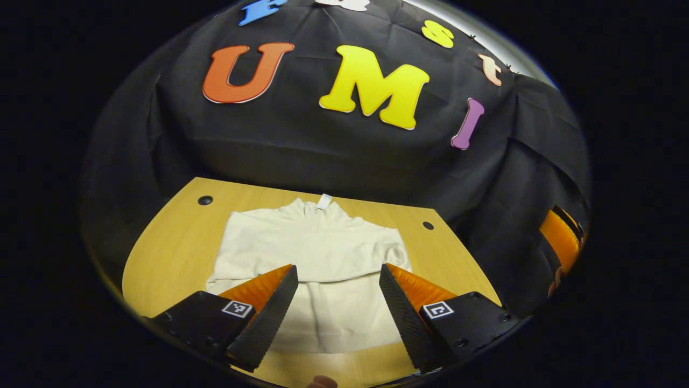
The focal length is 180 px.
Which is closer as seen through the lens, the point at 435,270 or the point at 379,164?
the point at 435,270

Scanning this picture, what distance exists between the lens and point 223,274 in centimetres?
24.9

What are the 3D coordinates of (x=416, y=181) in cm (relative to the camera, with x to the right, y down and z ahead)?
(30.4, -7.5, 66.3)

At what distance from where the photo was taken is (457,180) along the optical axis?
670 mm

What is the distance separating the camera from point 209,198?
467 mm

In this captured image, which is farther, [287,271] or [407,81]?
[407,81]

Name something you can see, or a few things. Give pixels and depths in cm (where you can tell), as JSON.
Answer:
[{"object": "cream garment", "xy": [323, 247], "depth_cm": 40.8}, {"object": "wooden table", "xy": [172, 247]}]

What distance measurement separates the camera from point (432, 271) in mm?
425

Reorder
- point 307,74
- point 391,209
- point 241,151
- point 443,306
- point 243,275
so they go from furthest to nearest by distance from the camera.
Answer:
point 391,209 → point 241,151 → point 307,74 → point 243,275 → point 443,306

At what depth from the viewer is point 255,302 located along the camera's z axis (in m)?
0.074

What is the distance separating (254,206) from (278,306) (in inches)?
18.85

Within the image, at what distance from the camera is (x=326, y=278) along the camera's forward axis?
0.319 meters

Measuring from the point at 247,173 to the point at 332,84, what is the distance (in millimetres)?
458

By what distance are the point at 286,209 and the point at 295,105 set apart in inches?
14.65

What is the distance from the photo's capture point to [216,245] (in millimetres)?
322

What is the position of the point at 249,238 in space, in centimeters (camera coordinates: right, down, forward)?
(-22.0, 11.2, 35.4)

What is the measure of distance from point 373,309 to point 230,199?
548 mm

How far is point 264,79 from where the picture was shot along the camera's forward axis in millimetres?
382
